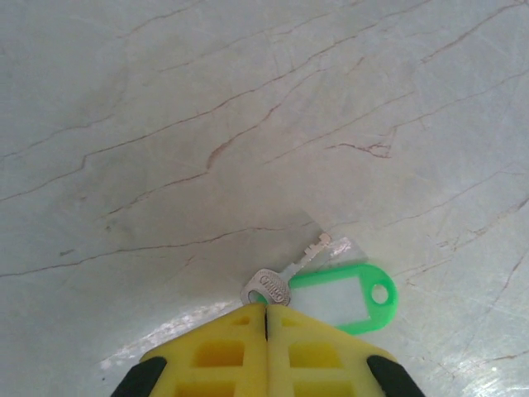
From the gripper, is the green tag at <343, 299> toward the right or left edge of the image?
Right

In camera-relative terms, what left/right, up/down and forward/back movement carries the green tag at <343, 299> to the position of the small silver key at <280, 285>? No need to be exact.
Left by 0.02 meters; up by 0.01 meters; back by 0.01 meters

